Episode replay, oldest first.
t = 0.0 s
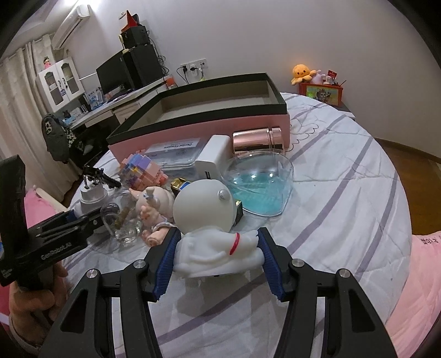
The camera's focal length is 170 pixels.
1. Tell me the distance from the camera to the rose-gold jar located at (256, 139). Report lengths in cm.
16 centimeters
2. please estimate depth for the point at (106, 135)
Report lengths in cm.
159 centimeters
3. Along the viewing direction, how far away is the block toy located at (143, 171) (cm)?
16 centimeters
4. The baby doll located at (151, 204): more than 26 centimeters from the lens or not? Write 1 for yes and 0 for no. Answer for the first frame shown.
0
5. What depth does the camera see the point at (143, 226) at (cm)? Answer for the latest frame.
15 centimeters
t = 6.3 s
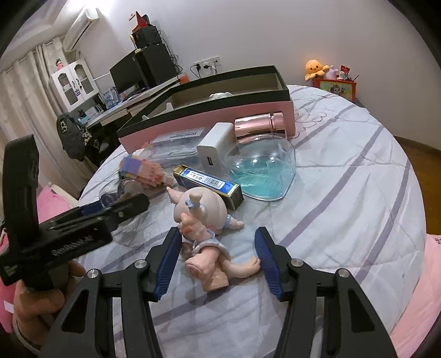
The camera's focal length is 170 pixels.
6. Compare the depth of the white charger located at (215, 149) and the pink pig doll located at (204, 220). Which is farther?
the white charger
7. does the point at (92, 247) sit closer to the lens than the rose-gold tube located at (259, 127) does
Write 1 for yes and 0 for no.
1
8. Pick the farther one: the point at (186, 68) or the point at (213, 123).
the point at (186, 68)
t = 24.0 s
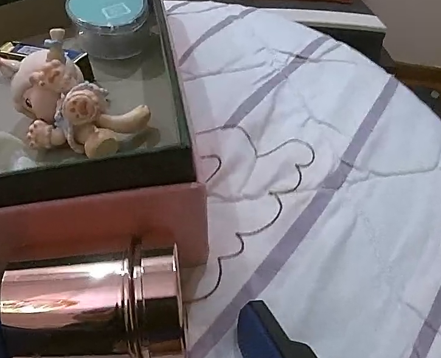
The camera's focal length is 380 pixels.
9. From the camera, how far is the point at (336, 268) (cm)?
14 centimeters
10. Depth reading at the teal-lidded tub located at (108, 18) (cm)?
21 centimeters
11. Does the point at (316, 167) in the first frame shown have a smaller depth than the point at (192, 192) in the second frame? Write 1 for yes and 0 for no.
0
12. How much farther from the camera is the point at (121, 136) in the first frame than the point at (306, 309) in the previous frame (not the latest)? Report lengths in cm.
19 centimeters
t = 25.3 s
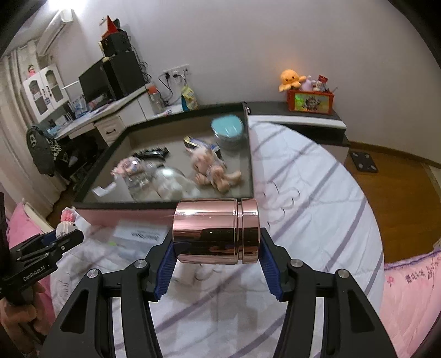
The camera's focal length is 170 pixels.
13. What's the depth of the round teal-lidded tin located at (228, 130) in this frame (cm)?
27 centimeters
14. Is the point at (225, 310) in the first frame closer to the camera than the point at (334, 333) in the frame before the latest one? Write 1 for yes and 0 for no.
1
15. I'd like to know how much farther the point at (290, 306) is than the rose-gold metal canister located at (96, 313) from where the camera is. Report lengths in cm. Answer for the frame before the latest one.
4 centimeters
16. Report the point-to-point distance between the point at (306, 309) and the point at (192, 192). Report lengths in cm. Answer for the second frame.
10 centimeters
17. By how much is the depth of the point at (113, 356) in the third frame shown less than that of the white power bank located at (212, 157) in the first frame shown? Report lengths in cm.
7 centimeters
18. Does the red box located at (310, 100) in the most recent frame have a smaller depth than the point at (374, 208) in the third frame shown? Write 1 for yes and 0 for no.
0
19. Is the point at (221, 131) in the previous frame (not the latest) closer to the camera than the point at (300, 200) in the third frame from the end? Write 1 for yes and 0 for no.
0
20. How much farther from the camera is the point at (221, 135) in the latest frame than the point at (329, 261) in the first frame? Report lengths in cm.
17 centimeters
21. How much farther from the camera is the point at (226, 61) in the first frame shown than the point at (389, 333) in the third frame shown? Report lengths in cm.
97 centimeters
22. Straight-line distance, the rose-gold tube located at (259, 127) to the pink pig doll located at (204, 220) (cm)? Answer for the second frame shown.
11 centimeters
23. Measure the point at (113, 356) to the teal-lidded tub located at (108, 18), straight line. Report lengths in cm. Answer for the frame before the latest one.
20 centimeters
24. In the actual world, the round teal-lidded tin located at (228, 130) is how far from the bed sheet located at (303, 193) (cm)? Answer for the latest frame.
16 centimeters
